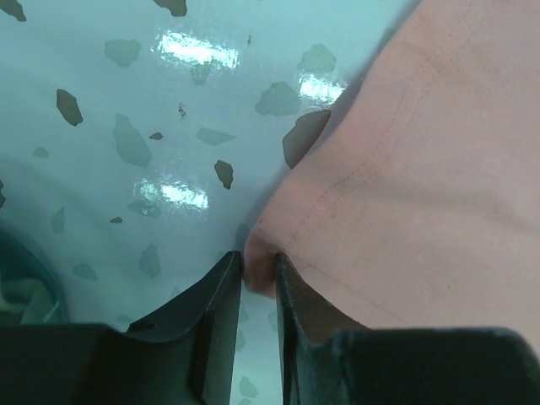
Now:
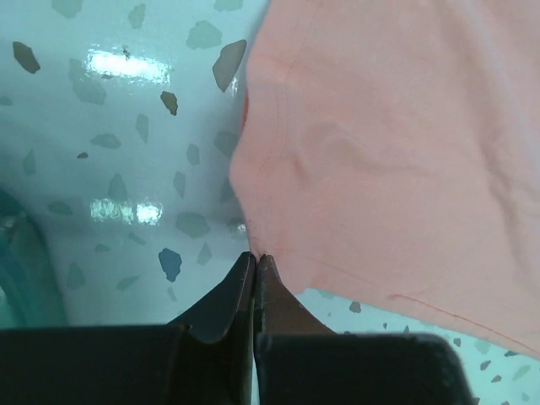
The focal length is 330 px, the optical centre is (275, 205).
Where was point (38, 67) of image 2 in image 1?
[80, 120]
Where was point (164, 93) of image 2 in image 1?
[219, 162]
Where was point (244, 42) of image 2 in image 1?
[327, 112]
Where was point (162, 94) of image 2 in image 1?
[217, 163]
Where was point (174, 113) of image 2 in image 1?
[227, 187]
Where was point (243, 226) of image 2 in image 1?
hidden
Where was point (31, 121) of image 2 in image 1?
[66, 177]
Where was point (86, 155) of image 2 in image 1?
[120, 220]
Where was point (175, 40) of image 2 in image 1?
[243, 102]
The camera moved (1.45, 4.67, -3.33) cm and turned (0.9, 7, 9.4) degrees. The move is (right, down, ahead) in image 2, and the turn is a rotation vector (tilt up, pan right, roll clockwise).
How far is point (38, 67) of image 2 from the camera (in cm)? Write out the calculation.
Same point in image 1: (80, 120)
Lens distortion: small
Corrected for the turn = (80, 120) rotated by (-0.9, -7, -9.4) degrees = (10, 157)
Parallax in y = 157 - 67 = 90 px
Pixels from centre = 157 - 205 = -48 px
Depth = (focal length * move down - pixels from centre * move ahead) / parallax = (330 * 4.67 - (-48) * (-3.33)) / 90 = (1541.1 - 159.84) / 90 = 1381.26 / 90 = 15.3 cm
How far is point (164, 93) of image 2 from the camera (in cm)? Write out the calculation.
Same point in image 1: (219, 162)
Lens distortion: small
Corrected for the turn = (219, 162) rotated by (-0.9, -7, -9.4) degrees = (171, 179)
Parallax in y = 179 - 93 = 86 px
Pixels from centre = 179 - 205 = -26 px
Depth = (focal length * move down - pixels from centre * move ahead) / parallax = (330 * 4.67 - (-26) * (-3.33)) / 86 = (1541.1 - 86.58) / 86 = 1454.52 / 86 = 16.9 cm
